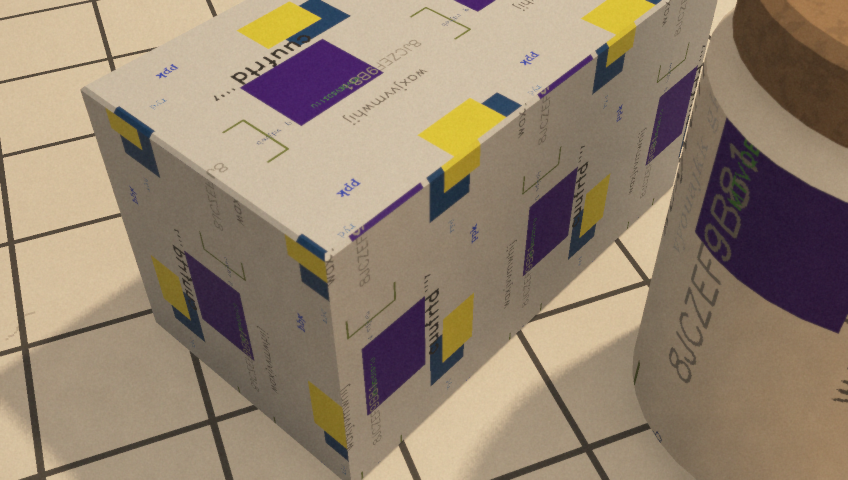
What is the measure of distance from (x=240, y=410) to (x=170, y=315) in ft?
0.093

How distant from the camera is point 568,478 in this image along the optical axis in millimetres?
209

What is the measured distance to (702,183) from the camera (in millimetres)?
165

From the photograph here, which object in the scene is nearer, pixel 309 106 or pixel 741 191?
pixel 741 191

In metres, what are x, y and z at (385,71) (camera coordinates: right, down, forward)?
(-0.008, -0.033, 0.190)

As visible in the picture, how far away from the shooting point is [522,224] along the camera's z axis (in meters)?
0.207

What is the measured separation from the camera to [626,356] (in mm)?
231

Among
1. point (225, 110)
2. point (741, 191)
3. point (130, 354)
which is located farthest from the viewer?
point (130, 354)

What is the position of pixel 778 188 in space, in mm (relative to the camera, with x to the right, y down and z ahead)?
(54, -8, 146)

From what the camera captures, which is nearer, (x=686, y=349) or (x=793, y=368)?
(x=793, y=368)

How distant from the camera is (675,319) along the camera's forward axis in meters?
0.186

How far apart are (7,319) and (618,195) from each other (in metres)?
0.156

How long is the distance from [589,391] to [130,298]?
117mm

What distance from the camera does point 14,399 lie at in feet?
0.735

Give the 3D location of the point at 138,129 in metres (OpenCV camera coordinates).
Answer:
(-0.053, -0.020, 0.179)

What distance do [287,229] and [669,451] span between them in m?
0.099

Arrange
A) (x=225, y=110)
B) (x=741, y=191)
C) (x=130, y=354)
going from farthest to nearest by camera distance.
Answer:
(x=130, y=354) → (x=225, y=110) → (x=741, y=191)

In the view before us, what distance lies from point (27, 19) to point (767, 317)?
0.903ft

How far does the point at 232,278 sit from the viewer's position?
0.187m

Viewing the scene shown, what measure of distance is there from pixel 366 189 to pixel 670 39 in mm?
92

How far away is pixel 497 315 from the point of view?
221mm

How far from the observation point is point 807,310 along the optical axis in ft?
0.509
